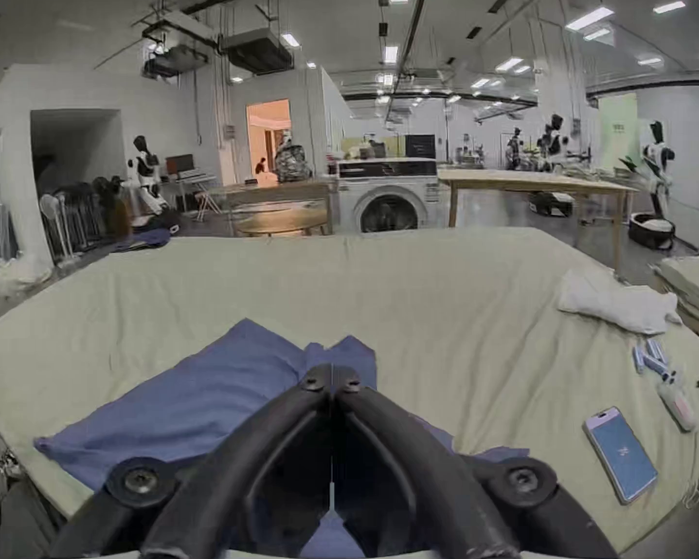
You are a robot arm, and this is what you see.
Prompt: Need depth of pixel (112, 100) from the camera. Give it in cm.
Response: Estimated at 288.5cm.

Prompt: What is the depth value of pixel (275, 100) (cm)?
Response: Somewhere near 549.1cm.

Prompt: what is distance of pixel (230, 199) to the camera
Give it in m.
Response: The depth is 1.724m.

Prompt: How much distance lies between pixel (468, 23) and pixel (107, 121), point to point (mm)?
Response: Approximately 9946mm.

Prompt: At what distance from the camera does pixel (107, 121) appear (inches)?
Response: Depth: 126.4in.

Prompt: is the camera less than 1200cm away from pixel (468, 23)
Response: Yes.

